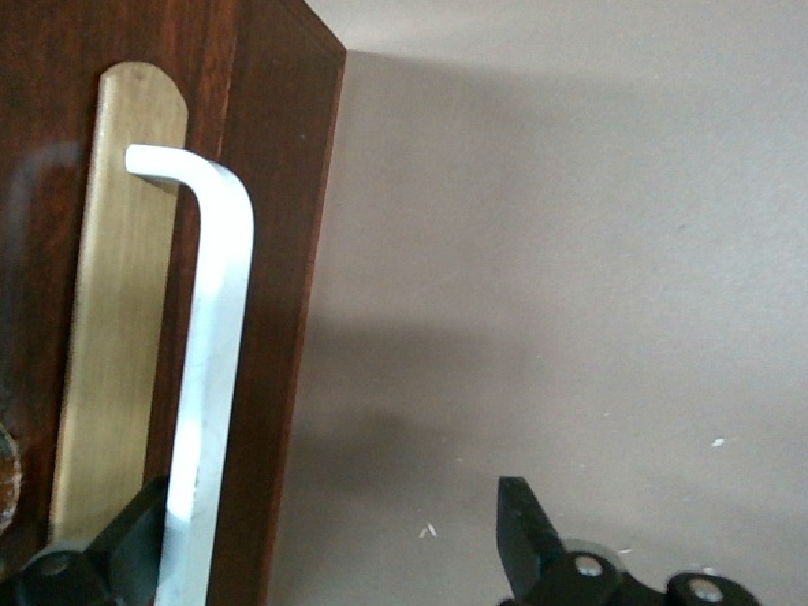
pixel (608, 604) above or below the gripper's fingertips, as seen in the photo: Below.
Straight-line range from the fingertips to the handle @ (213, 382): 6 centimeters.
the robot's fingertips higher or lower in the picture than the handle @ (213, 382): Lower.
